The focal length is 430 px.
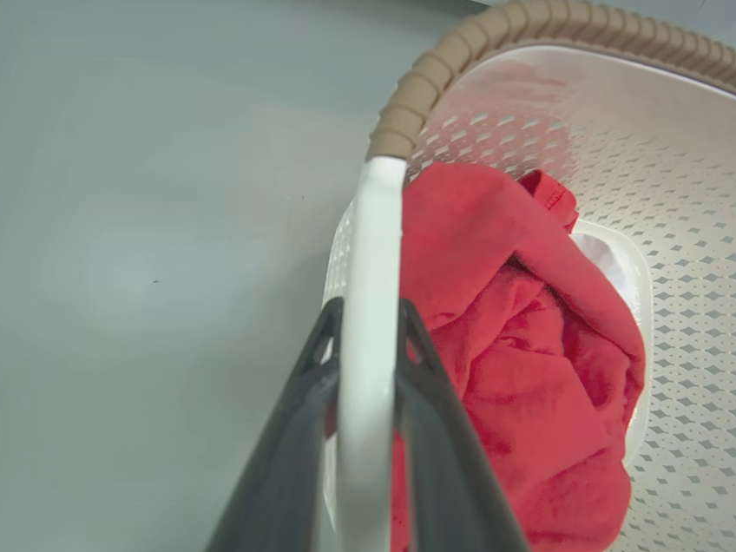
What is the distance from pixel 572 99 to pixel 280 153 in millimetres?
161

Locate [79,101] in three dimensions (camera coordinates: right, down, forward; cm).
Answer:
(-16.6, -10.1, 24.1)

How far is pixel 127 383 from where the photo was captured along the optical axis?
0.231m

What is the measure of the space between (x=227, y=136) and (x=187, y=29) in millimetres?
70

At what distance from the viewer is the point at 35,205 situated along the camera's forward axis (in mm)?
226

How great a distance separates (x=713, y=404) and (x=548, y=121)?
22.2 cm

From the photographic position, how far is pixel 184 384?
23.6cm

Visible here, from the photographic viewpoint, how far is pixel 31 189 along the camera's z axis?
0.743ft

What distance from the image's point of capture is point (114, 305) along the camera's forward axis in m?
0.232

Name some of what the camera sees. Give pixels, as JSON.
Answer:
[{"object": "crumpled red garment", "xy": [519, 339]}]

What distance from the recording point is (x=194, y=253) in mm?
247

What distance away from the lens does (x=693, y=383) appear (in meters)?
0.275

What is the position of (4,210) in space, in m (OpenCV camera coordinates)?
(-0.195, -0.035, 0.220)

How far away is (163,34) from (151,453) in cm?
24.5

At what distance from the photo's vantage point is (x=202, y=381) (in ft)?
0.780
